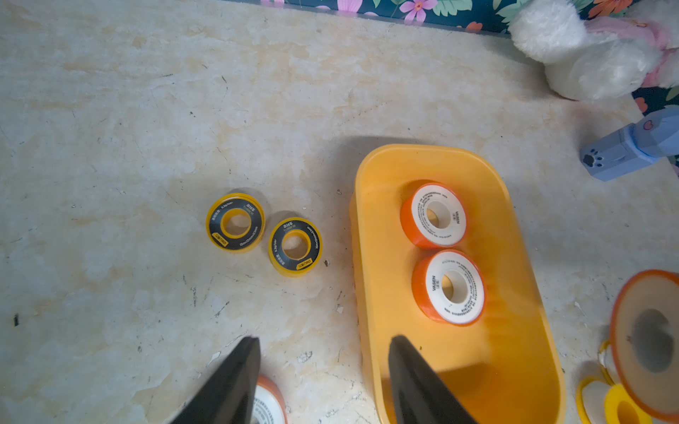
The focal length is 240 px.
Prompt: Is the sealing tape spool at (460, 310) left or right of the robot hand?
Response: right

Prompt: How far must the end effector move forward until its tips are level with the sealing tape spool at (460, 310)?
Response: about 10.5 cm

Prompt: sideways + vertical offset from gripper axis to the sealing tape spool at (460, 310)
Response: right 12.8 cm, down 9.8 cm

